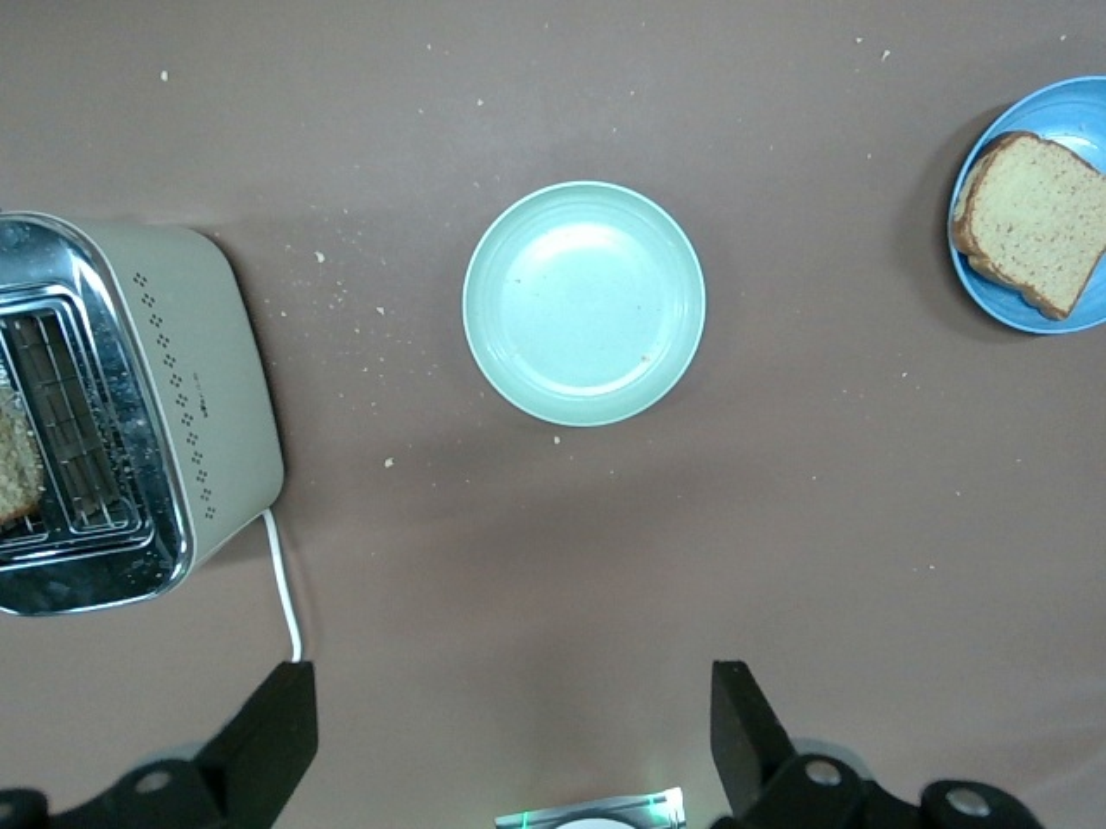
<question>In a mirrored copy of this image, which would be further left, the toaster near (x=140, y=448) or the slice near (x=1030, y=206)? Return JSON.</question>
<answer>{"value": "the slice"}</answer>
<question>Which would be the incorrect pick if the instruction was 'take the one on the right in this view', the slice near (x=1030, y=206) or the toaster near (x=140, y=448)? Return JSON.</question>
<answer>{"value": "the toaster"}</answer>
